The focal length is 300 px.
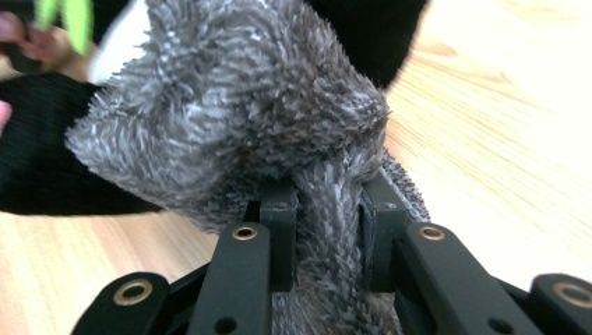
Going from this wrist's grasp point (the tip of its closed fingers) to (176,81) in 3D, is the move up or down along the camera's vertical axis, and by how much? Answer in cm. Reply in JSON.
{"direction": "up", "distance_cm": 2.6}

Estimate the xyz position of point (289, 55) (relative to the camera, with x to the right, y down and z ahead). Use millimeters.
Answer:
(-1, -25, 66)

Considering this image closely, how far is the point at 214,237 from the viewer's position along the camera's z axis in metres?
0.176

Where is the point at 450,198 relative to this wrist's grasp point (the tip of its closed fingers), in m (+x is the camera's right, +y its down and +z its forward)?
(0.072, 0.010, 0.046)

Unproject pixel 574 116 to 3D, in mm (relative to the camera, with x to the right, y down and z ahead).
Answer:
(151, -27, 163)

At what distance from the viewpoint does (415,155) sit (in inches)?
6.79

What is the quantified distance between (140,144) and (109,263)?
0.149 meters

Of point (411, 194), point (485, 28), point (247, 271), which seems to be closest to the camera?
point (247, 271)

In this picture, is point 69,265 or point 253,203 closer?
point 253,203

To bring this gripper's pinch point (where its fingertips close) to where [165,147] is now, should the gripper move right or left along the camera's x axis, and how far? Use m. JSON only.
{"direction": "left", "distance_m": 0.040}

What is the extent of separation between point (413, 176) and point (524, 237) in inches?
2.26

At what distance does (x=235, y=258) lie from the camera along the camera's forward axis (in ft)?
0.201

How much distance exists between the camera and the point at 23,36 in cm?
22.0

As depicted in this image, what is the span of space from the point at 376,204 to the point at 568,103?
0.166 m

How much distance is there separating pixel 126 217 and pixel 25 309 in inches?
3.06

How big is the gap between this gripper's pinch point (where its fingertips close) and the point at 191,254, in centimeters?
10.3

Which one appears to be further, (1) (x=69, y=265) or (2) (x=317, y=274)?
(1) (x=69, y=265)

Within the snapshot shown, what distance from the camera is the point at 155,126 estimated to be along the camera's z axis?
72mm

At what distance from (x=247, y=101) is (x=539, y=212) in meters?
0.157

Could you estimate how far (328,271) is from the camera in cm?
7.7

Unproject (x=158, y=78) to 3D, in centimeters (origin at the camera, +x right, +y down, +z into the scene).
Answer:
(-3.1, -2.0, 6.9)

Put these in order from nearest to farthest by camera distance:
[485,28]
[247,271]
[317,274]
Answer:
[247,271] < [317,274] < [485,28]

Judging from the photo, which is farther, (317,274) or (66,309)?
(66,309)

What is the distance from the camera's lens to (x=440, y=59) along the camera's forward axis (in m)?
0.197

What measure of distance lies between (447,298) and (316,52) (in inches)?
2.22

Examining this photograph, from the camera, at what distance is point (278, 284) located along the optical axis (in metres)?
0.076

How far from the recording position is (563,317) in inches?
1.97
